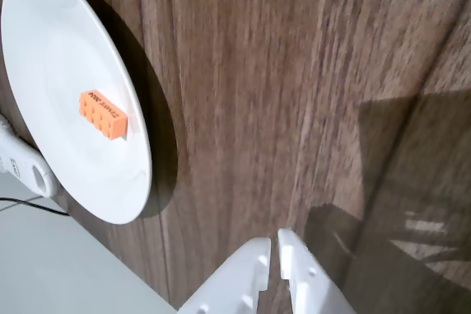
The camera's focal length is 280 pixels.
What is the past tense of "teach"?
Taught
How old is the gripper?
I can't tell the gripper's age from a photo.
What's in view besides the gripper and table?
Orange block, white plate, white object, black cord
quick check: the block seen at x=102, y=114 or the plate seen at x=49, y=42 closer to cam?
the block
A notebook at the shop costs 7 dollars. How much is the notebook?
The notebook costs 7 dollars.
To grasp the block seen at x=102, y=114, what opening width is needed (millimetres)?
~20 mm
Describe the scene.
An orange block with dark lettering rests on a white plate on a brown wood-grain surface. Two white gripper fingers reach in from the bottom, and shadows fall on the right. Part of a white object and a thin black cord show at the left edge.
